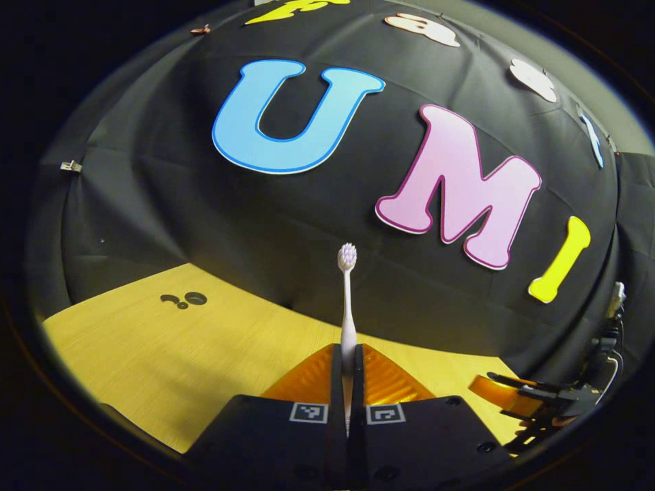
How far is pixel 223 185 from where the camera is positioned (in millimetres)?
423

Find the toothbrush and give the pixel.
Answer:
(348,307)

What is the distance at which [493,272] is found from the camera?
1.352 feet

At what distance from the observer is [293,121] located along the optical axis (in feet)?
1.16

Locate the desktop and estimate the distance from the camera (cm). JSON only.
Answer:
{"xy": [187, 355], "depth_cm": 25.9}

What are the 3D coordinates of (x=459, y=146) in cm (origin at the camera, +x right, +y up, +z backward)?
(25.8, 23.0, -33.9)

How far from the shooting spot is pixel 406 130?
1.139 feet

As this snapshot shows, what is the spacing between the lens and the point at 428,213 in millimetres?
392

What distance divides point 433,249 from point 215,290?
526mm

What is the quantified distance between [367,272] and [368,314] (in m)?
0.13

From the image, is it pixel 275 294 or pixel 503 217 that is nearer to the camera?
pixel 503 217

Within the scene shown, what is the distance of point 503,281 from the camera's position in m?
0.41

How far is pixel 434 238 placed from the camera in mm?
411

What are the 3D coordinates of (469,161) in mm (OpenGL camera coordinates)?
(283, 198, -345)

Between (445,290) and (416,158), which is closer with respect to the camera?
(416,158)

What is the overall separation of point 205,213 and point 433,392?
0.69 metres

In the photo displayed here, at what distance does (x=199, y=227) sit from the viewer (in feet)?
1.54

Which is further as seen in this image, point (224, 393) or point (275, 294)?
point (275, 294)

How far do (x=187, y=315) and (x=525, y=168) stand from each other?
83.1cm
